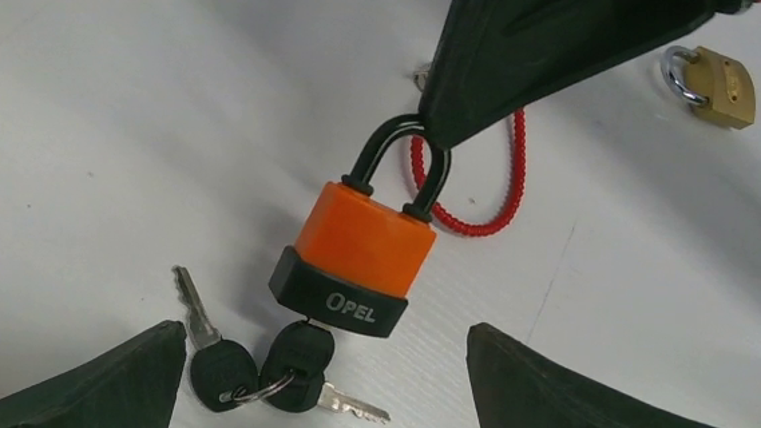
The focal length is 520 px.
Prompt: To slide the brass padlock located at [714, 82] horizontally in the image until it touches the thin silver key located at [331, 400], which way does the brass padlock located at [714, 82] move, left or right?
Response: Left.

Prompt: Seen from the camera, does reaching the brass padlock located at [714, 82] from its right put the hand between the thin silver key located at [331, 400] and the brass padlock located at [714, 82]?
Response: No.

